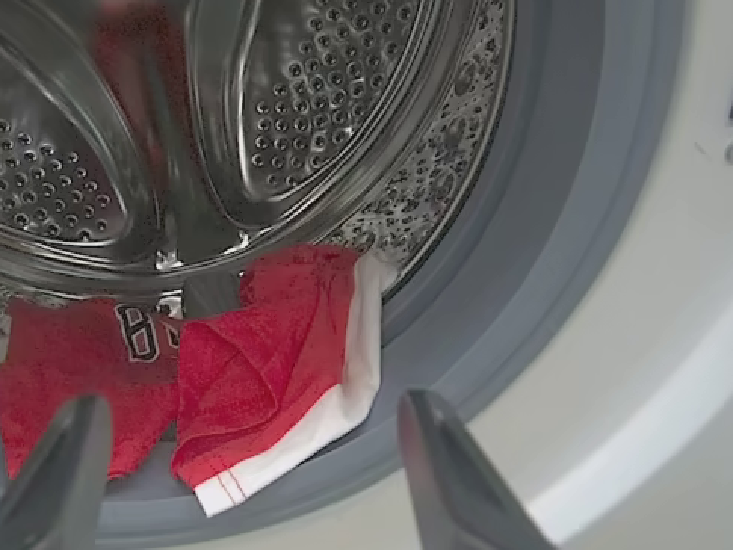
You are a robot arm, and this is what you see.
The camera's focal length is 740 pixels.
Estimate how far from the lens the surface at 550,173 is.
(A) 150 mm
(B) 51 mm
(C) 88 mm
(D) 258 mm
D
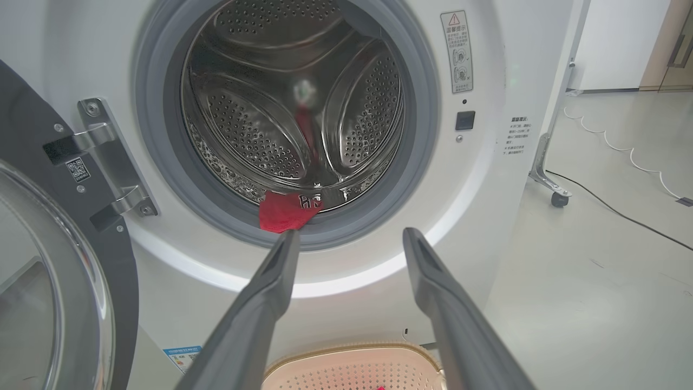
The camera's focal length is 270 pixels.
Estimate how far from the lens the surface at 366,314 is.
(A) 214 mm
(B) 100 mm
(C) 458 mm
C
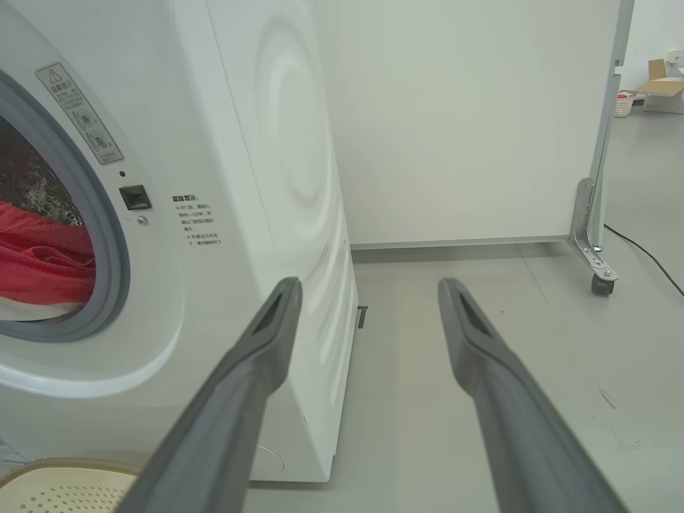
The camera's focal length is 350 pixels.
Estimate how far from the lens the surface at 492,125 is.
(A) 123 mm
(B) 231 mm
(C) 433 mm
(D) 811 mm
D
